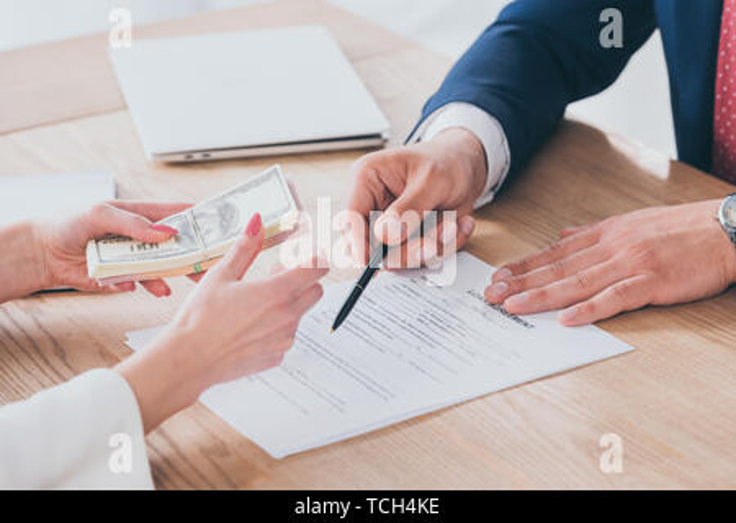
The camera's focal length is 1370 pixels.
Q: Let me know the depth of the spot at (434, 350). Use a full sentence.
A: The spot at (434, 350) sits 93 cm from the camera.
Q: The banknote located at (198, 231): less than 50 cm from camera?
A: No.
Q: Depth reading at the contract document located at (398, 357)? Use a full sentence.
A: The distance between the lens and the contract document located at (398, 357) is 92 cm.
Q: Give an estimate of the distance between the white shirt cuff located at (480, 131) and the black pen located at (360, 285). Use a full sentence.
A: Between the white shirt cuff located at (480, 131) and the black pen located at (360, 285), the distance is 24 cm.
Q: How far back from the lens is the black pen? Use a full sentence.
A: Relative to the camera, the black pen sits at a depth of 96 cm.
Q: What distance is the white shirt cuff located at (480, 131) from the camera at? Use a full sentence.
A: The distance between the lens and the white shirt cuff located at (480, 131) is 113 cm.
